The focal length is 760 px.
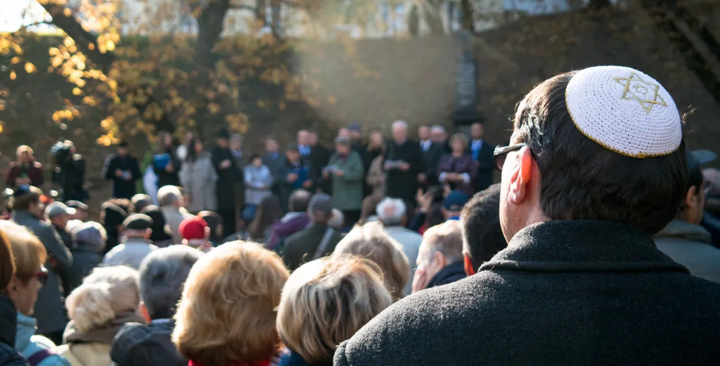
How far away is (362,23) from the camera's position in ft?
56.9

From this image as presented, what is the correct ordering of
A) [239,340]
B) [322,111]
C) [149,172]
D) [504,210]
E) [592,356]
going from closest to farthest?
[592,356] → [504,210] → [239,340] → [149,172] → [322,111]

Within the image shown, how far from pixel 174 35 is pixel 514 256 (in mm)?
15465

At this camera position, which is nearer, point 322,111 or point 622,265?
point 622,265

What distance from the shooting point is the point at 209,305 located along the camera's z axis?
9.70 feet

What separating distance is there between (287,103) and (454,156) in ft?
26.4

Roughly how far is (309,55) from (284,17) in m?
1.88

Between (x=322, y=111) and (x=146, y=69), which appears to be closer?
(x=146, y=69)

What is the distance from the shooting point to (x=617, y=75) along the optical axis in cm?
139

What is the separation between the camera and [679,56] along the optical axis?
16328 mm

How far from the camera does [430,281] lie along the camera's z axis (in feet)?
12.6

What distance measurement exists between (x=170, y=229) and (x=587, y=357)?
7628 mm

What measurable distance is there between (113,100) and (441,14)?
31.2 feet

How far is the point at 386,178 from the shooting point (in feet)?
41.4

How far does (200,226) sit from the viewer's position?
679cm

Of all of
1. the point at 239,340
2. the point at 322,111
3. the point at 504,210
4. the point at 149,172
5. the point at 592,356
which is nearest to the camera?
the point at 592,356

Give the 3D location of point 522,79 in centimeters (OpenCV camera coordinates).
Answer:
(384, -245, 1795)

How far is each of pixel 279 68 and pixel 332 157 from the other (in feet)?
12.3

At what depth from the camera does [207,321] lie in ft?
9.60

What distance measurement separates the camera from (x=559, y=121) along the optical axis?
4.55 ft

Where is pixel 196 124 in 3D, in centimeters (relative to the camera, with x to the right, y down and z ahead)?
(-327, -116, 1520)

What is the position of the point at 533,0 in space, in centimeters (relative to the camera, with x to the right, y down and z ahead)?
(490, -517, 2155)
